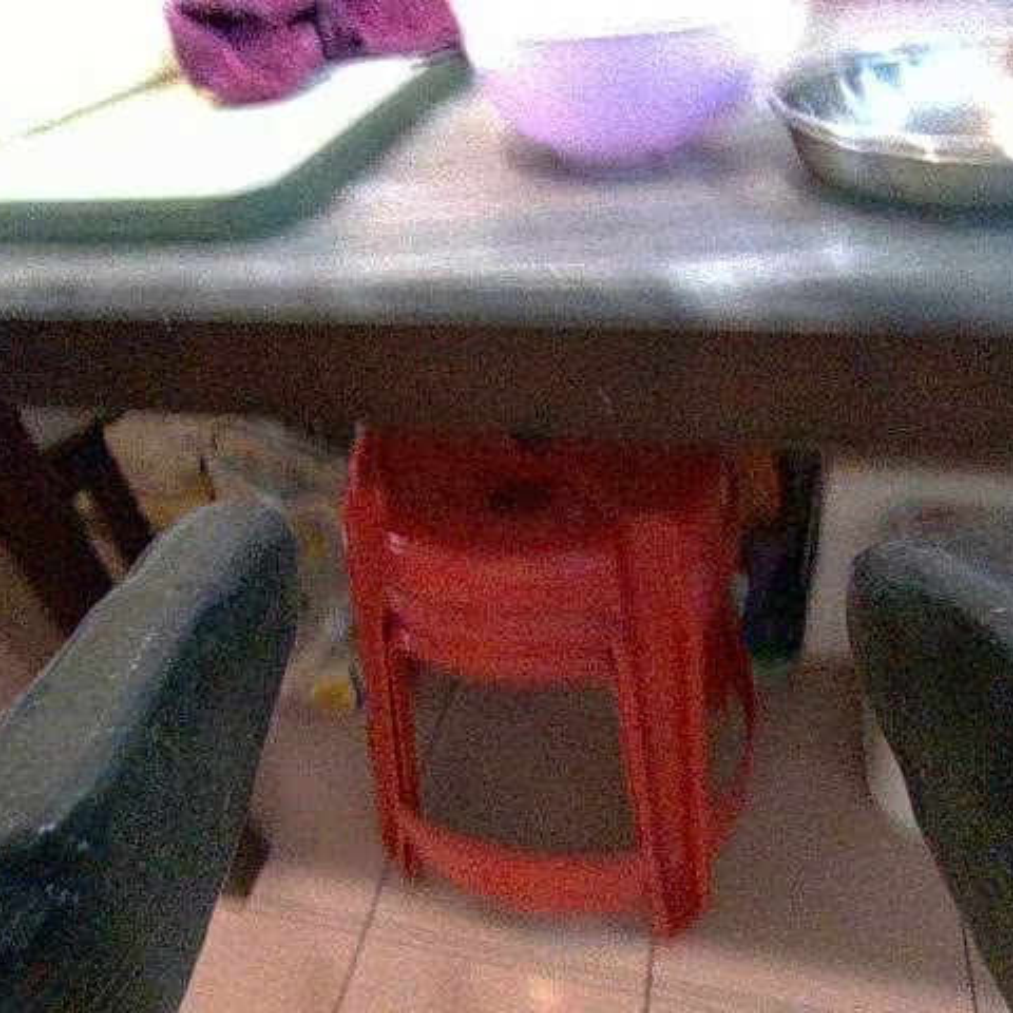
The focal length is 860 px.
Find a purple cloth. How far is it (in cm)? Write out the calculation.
Position in the image: (247, 51)
Endpoints: (176, 51), (323, 51)
Size in pixels = 323 − 176 = 147 px
True size ≈ 7.4 cm
Distance from the camera = focal length × true size / size in pixels = 860 × 7.4 / 147 = 43.3 cm
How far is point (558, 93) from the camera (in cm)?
34.2
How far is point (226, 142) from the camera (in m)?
0.390
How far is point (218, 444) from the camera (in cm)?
93.6
